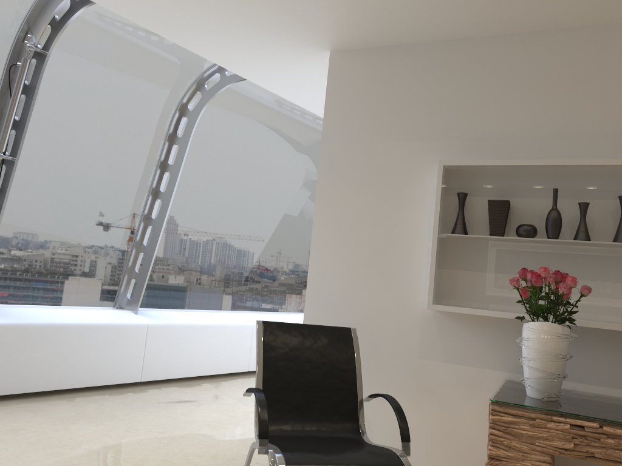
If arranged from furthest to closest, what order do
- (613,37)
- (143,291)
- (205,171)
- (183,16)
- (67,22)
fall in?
(205,171)
(143,291)
(67,22)
(183,16)
(613,37)

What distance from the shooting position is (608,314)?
2.86 metres

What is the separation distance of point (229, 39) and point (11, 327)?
114 inches

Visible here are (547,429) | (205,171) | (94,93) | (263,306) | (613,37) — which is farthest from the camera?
(263,306)

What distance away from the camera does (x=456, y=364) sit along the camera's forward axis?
331cm

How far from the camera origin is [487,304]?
3116 mm

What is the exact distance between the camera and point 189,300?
648 centimetres

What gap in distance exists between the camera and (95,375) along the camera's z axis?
500 centimetres

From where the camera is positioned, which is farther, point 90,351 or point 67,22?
point 90,351

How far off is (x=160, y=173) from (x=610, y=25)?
4173 millimetres

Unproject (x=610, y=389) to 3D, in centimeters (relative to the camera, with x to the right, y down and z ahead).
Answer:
(164, 86, 295)

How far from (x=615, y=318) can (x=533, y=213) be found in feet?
2.28

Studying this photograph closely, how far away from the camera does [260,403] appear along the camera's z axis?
2551mm

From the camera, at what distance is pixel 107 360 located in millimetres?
5102

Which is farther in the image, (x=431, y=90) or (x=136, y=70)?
(x=136, y=70)

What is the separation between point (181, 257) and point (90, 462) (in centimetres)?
314

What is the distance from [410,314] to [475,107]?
4.57 ft

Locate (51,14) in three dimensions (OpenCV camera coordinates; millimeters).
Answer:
(-1937, -1633, 4028)

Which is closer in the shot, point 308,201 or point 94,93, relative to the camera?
point 94,93

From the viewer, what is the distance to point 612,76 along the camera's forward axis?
3.15 meters

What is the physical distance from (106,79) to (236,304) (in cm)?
335

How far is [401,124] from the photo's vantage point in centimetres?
365

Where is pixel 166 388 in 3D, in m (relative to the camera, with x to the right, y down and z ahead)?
(-1.46, 1.58, 5.45)
